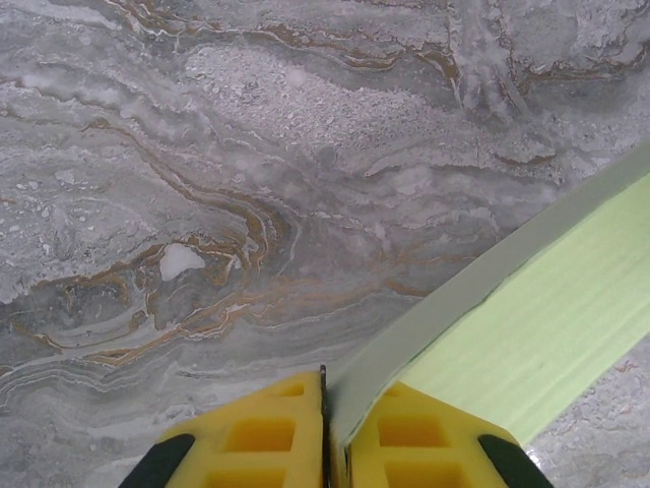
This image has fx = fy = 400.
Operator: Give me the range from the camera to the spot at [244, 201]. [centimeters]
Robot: 21.3
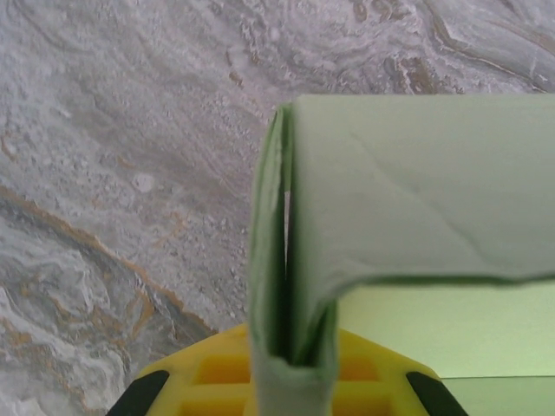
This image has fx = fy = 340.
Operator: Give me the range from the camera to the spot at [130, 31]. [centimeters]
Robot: 19.3
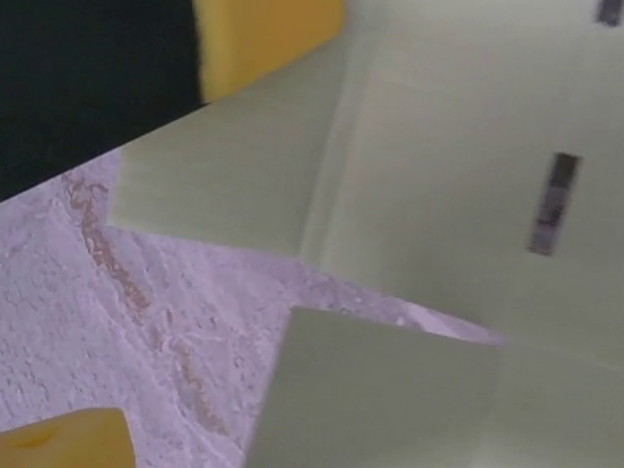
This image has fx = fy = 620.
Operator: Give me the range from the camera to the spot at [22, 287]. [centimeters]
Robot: 27.0
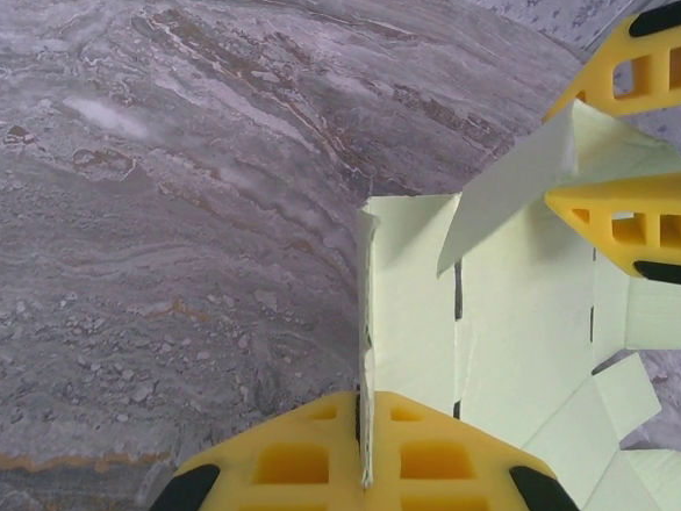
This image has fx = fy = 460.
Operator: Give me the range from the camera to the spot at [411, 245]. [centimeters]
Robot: 10.6
